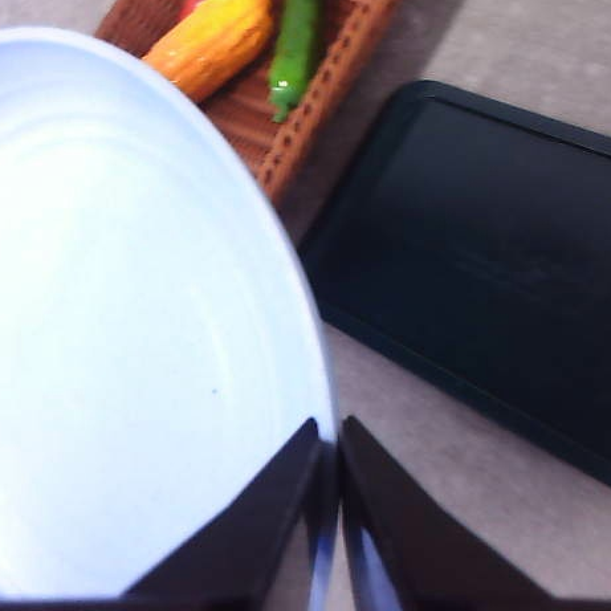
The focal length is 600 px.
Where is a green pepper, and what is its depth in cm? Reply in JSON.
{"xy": [296, 53], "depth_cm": 37.0}
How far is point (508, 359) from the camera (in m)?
0.309
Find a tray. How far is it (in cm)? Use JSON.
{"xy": [134, 15], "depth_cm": 42.0}
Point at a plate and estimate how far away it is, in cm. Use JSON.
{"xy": [110, 349], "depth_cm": 16.6}
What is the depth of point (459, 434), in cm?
31.0
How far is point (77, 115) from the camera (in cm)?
15.7
